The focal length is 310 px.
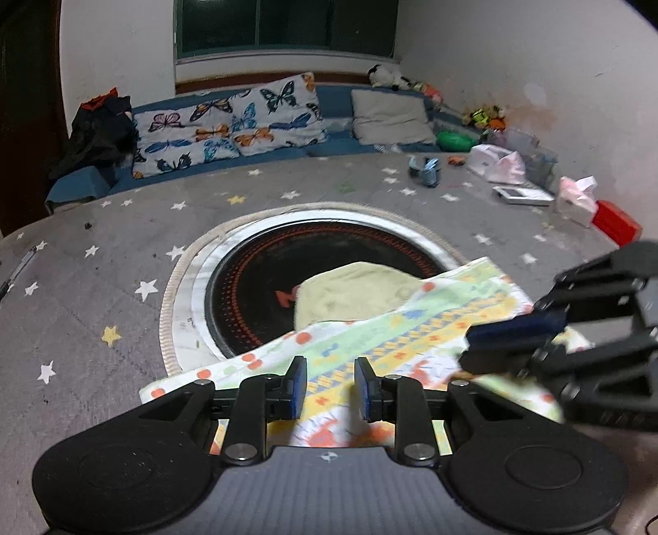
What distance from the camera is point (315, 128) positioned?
5.677 ft

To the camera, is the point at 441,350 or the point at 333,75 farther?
the point at 333,75

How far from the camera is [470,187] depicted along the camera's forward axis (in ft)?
1.633

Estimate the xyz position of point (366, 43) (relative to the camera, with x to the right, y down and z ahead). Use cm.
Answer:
(35.4, -242.8, 227.2)

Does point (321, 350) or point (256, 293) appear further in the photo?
point (256, 293)

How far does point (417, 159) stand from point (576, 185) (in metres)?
0.355

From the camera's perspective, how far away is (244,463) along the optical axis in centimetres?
5.5

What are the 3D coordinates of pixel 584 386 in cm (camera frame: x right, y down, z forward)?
(10.2, 3.9, 8.6)

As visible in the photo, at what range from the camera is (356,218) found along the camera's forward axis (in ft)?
1.234

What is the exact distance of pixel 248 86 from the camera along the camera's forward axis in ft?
5.363

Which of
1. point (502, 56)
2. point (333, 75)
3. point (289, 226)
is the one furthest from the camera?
point (333, 75)

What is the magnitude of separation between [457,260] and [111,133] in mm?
1637

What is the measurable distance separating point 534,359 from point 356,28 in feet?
10.695

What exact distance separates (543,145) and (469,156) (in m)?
1.575

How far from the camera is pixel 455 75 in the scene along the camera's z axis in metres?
1.913

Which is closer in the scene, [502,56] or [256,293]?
[256,293]

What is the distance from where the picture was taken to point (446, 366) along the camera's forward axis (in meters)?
0.183

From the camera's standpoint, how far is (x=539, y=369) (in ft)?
0.362

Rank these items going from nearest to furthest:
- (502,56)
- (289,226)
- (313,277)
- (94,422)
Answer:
(94,422)
(313,277)
(289,226)
(502,56)

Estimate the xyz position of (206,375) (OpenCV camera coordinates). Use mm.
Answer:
(-84, 58, 188)

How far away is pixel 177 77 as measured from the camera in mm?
1714

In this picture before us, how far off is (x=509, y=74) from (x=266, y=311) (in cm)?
236.4

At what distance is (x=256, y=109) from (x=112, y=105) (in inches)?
35.02
